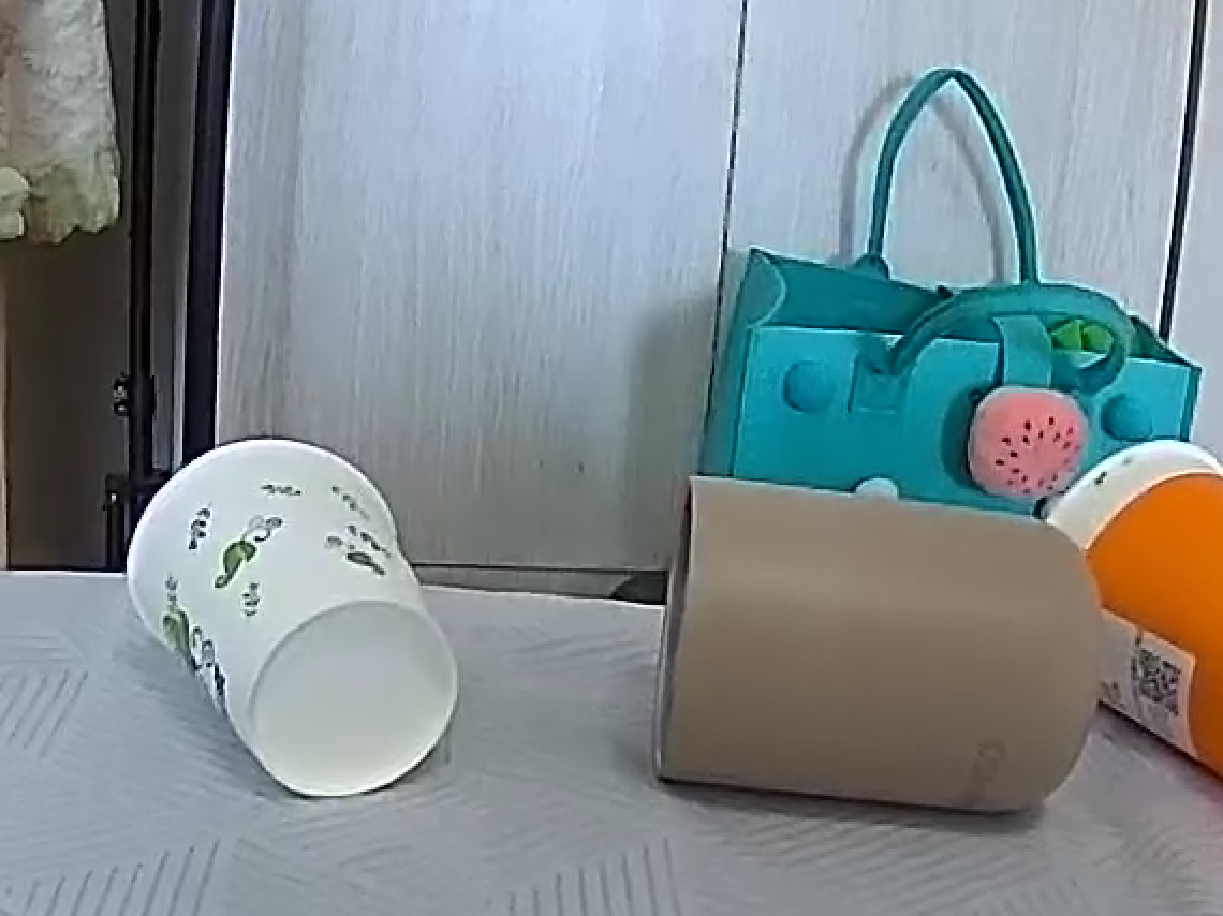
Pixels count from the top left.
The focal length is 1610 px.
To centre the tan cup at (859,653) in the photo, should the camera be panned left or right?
Right.
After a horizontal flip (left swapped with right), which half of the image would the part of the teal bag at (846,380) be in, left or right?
Left.
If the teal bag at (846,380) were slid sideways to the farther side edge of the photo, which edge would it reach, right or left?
Left.
